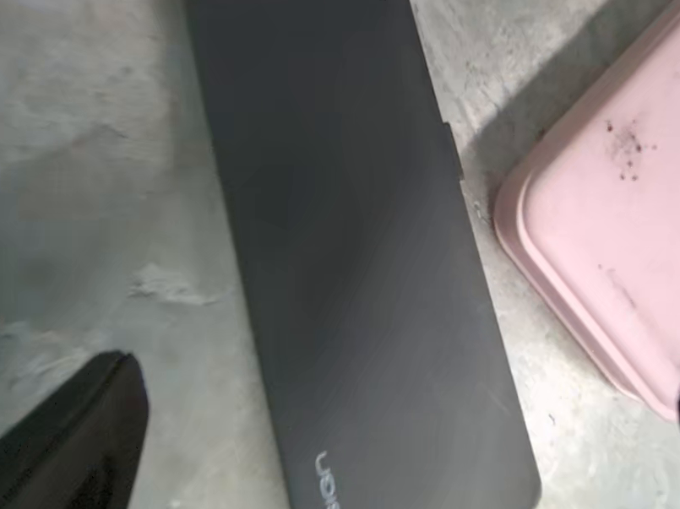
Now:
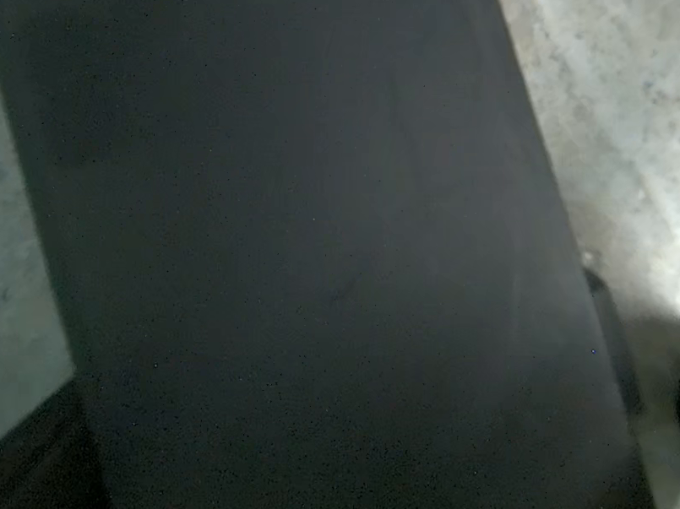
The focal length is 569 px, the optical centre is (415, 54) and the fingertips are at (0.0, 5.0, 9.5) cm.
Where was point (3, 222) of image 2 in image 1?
[129, 96]
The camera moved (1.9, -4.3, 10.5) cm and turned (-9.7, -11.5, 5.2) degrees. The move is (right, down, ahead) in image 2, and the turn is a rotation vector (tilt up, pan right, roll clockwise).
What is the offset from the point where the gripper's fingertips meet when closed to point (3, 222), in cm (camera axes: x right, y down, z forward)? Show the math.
Same point in image 1: (129, 96)
Lens distortion: small
Corrected for the turn = (129, 96) rotated by (9.7, 11.5, -5.2) degrees = (261, 19)
Parallax in x = 261 - 3 = 258 px
Pixels from centre = 261 - 415 = -154 px
Depth = (focal length × move right - pixels from centre × move ahead) / parallax = (569 × 1.9 - (-154) × 10.5) / 258 = (1081.1 - (-1617)) / 258 = 2698.1 / 258 = 10.5 cm
Right of the camera ≈ -7.6 cm
Down from the camera ≈ 2.9 cm
From the fingertips = (right, down, depth) - fingertips = (-7.6, 2.9, 10.5) - (0.0, 5.0, 9.5) = (-7.6, -2.1, 1.0) cm
Between the fingers? no
